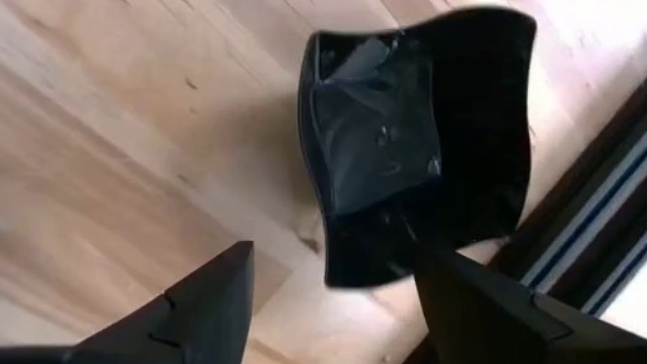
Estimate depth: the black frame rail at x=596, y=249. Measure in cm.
Maybe 22.3 cm.

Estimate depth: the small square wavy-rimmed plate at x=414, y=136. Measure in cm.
Maybe 15.9 cm.

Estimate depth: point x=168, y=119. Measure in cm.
Maybe 13.3 cm.

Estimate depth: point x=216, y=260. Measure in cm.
Maybe 9.0 cm.

